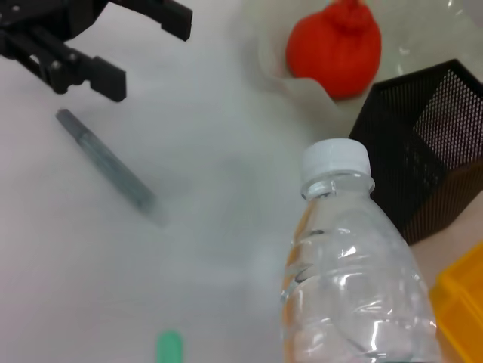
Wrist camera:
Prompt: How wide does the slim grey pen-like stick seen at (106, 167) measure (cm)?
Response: about 1.5 cm

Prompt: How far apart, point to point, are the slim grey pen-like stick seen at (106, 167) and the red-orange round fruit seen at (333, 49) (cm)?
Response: about 21.6 cm

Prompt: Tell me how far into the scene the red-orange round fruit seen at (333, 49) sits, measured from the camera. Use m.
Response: about 0.398 m

